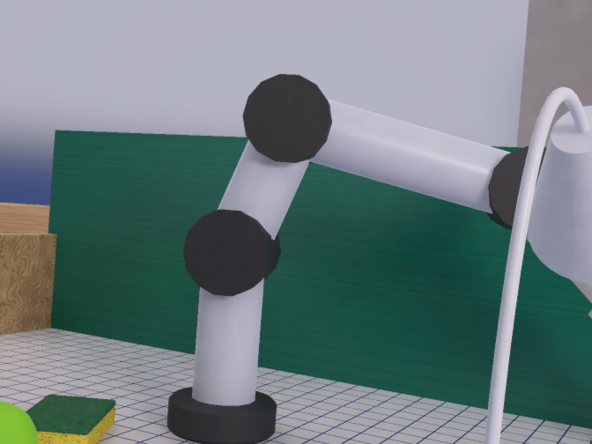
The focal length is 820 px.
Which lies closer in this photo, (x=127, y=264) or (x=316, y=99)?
(x=316, y=99)

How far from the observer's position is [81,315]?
135.0 centimetres

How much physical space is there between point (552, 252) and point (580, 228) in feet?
0.114

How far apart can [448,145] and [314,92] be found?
148 mm

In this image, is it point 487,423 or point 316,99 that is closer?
point 487,423

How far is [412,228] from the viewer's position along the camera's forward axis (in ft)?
3.592

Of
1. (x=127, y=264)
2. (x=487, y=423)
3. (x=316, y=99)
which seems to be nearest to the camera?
(x=487, y=423)

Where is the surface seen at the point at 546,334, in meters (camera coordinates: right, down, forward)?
(0.308, 0.138, 1.016)

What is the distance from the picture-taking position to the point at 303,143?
31.38 inches

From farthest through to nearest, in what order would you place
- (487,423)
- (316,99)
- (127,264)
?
(127,264)
(316,99)
(487,423)

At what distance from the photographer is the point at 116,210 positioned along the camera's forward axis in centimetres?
132.0

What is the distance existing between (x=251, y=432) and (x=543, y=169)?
41.2cm

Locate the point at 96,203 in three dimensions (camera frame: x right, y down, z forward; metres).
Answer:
(-0.327, -0.031, 1.339)

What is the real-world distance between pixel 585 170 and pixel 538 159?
0.240ft

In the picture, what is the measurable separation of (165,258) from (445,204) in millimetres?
453

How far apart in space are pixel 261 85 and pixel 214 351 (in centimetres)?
26.9

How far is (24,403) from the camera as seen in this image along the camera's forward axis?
0.899 metres

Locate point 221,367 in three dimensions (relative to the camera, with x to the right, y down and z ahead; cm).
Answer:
(-7.5, 14.7, 82.4)

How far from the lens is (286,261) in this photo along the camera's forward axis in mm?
1179

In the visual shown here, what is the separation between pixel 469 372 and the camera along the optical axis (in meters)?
1.059

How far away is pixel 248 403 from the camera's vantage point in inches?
33.06

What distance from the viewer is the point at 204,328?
0.831 m
